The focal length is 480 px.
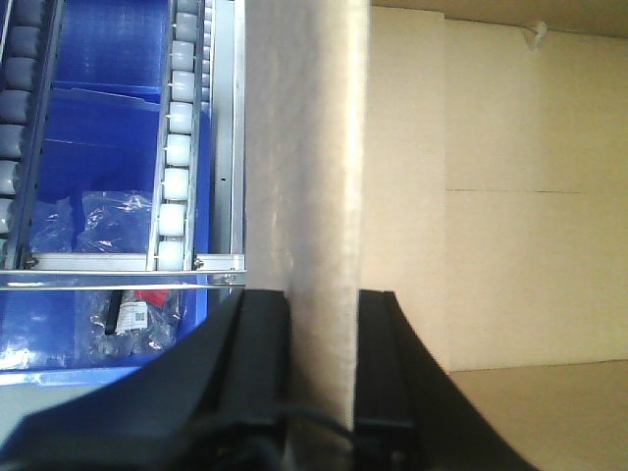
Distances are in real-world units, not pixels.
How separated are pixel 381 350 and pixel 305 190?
3.3 cm

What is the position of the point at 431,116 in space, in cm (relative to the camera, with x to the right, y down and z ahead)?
(9.2, -7.0, 34.7)

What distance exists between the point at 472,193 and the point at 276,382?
31.0 cm

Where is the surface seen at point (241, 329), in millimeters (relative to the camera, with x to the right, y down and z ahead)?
(-12, 23, 97)

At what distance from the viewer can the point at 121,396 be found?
0.232ft

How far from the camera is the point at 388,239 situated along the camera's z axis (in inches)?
12.98

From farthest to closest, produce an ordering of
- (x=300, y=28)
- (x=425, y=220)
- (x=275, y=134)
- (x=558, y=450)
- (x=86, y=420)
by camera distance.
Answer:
(x=425, y=220) > (x=558, y=450) > (x=275, y=134) > (x=300, y=28) > (x=86, y=420)

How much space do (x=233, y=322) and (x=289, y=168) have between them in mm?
34

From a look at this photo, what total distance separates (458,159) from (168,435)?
330 mm

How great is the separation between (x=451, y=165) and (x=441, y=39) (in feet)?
0.298

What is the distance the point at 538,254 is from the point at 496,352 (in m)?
0.081

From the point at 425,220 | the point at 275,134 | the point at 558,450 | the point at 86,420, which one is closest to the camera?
the point at 86,420

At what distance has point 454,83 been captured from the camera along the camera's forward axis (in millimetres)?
359

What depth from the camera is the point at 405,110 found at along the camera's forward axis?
341 mm

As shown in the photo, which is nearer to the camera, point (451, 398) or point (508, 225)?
point (451, 398)

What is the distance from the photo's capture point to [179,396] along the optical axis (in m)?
0.071

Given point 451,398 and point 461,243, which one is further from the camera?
point 461,243

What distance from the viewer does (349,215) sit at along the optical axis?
83 millimetres

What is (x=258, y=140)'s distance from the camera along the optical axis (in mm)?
157

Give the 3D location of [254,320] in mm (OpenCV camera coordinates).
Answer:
(-10, 22, 100)

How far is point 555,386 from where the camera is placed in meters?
0.336

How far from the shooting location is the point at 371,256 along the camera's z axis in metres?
0.324
